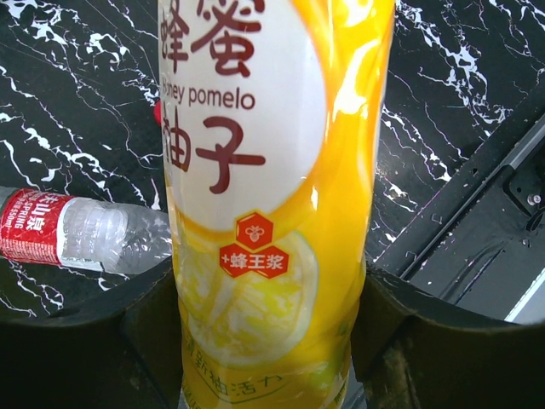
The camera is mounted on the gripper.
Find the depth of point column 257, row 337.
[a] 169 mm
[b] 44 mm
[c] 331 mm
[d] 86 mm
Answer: [d]
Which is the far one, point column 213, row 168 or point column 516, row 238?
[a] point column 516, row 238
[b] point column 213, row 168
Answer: [a]
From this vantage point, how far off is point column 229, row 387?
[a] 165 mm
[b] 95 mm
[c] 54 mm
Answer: [b]
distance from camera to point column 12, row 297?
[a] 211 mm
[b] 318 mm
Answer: [b]
